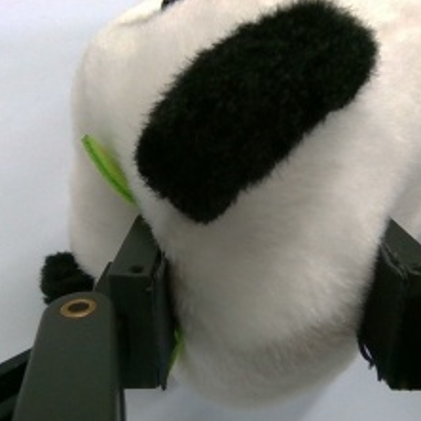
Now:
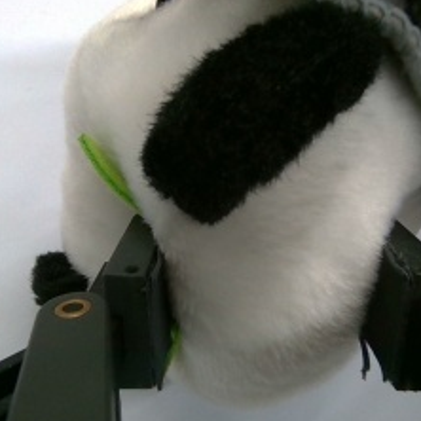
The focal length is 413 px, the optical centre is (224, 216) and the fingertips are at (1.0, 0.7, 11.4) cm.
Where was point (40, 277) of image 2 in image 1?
[48, 277]
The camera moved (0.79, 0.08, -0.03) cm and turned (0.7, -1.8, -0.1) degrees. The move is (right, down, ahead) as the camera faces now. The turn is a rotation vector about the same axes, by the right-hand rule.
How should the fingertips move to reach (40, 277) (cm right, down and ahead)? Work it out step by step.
In image 1: (48, 277)
Lens distortion: small
Corrected for the turn = (48, 277) rotated by (-0.7, 1.8, 0.1) degrees = (63, 281)
Disparity in x = 63 - 40 = 23 px
Pixels from centre = 63 - 224 = -161 px
Depth = (focal length * move right - pixels from centre * move ahead) / disparity = (413 * 0.79 - (-161) * (-0.03)) / 23 = (326.27 - 4.83) / 23 = 321.44 / 23 = 14.0 cm
Right of the camera = (x - centre x) * depth / focal length = (40 - 224) * 14.0 / 413 = -6.2 cm
Down from the camera = (y - centre y) * depth / focal length = (277 - 216) * 14.0 / 413 = 2.1 cm
Offset = (right, down, depth) - fingertips = (-6.2, 2.1, 14.0) - (1.0, 0.7, 11.4) = (-7.2, 1.4, 2.6) cm
If I closed now, would that point be between the fingertips? no
